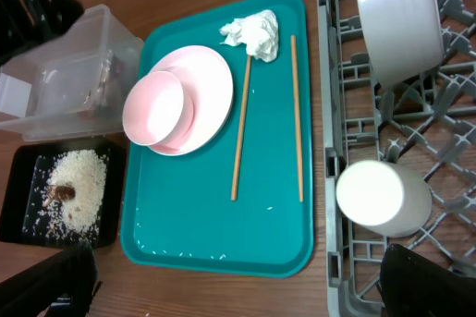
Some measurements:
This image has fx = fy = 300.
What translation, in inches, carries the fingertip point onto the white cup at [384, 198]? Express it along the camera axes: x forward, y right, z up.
[6.0, 4.8, -0.2]
